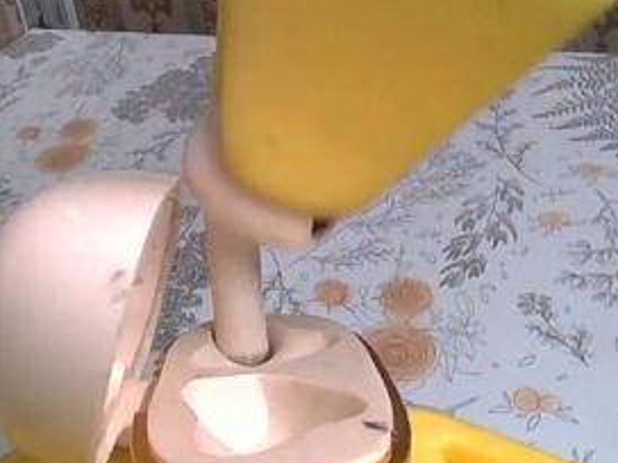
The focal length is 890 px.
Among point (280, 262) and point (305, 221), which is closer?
point (305, 221)

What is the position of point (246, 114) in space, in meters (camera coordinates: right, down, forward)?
(-0.006, -0.011, 0.082)

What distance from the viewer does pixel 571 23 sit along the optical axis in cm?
6.9

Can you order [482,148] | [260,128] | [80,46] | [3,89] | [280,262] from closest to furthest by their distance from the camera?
[260,128] < [280,262] < [482,148] < [3,89] < [80,46]

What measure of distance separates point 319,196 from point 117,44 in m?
0.74

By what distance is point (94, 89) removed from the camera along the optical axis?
0.71 m

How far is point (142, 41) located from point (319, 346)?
73.8 cm

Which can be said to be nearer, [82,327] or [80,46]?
[82,327]

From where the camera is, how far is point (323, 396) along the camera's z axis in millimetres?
75

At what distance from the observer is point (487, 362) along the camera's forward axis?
0.43 metres

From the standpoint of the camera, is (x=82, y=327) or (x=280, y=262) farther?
(x=280, y=262)

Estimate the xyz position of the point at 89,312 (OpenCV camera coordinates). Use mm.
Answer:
(-15, 5, 60)

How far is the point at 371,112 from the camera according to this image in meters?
0.08

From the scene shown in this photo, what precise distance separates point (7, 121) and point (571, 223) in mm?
430

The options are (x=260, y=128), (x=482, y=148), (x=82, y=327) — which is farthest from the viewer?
(x=482, y=148)

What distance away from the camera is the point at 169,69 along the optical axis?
72.7 centimetres

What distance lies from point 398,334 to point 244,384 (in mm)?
379

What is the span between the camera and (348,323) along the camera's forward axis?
46.1cm

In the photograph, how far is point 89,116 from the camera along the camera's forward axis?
67.1 cm

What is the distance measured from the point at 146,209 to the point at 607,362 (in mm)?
392

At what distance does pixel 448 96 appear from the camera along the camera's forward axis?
0.08 m

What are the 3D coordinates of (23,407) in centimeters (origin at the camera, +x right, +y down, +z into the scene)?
(-2.1, 1.3, 6.4)
